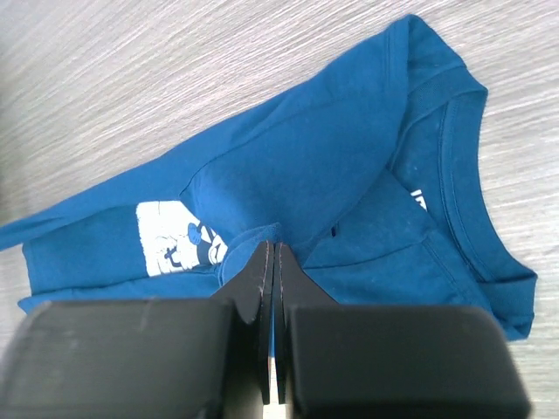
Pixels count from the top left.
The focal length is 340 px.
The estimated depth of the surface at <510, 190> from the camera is 0.236 m.
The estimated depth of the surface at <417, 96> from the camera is 0.254 m.
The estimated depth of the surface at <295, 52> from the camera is 0.305 m.
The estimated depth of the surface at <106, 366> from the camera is 0.031 m.
